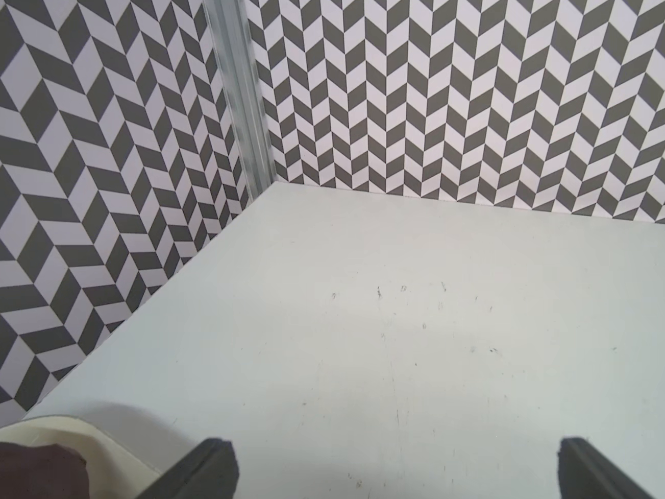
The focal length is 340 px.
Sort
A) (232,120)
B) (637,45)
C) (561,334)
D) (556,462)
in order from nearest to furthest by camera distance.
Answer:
(556,462), (561,334), (637,45), (232,120)

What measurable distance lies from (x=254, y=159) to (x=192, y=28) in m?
0.169

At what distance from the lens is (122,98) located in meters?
0.347

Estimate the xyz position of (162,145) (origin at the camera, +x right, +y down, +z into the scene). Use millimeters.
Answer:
(-189, -110, 401)

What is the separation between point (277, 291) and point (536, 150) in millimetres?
358

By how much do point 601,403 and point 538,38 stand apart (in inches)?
13.44

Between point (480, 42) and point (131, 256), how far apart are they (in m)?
0.443

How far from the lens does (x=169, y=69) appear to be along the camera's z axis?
1.287 ft

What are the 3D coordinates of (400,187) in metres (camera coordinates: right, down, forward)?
(0.102, -0.086, 0.492)

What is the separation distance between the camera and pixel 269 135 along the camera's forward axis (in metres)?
0.512

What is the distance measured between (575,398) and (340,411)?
0.520 ft

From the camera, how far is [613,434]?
0.658 ft

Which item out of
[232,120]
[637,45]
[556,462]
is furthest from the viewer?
[232,120]

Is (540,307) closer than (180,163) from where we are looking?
Yes

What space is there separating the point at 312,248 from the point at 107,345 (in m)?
0.187

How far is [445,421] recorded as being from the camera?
0.216m

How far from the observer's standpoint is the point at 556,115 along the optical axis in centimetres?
38.5

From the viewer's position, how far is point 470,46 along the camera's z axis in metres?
0.372

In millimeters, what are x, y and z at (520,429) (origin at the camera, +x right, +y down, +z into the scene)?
(118, 105, 207)

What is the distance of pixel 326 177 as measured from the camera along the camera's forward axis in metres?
0.521

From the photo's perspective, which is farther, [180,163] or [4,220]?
[180,163]

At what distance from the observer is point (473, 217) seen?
1.295ft
